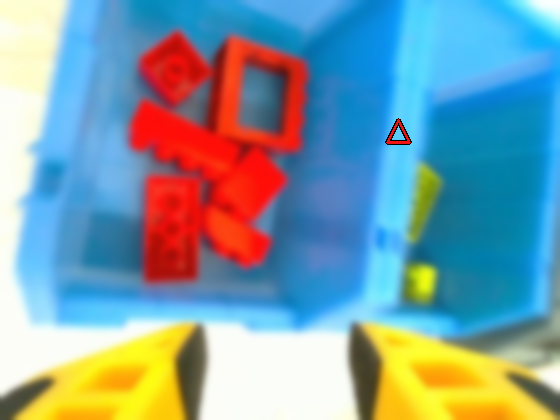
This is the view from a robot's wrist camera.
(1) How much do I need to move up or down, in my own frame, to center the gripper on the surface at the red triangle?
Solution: 3.3 centimeters up
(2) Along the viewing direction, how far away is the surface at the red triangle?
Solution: 17.1 centimeters
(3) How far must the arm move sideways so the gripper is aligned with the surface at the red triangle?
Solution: 6.1 centimeters right
